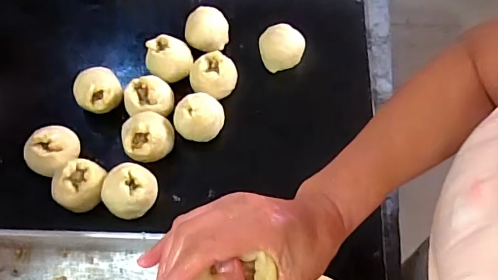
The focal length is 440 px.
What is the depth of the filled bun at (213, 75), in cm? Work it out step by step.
Edge pixels: (188, 75), (238, 75)
Physical span ≈ 8.0 cm
Apparent span = 238 - 188 = 50 px
Distance = focal length * physical span / apparent span = 440 * 8.0 / 50 = 70.4 cm
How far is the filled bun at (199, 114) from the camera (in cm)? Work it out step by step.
Edge pixels: (173, 117), (225, 117)
Physical span ≈ 8.1 cm
Apparent span = 225 - 173 = 52 px
Distance = focal length * physical span / apparent span = 440 * 8.1 / 52 = 68.5 cm
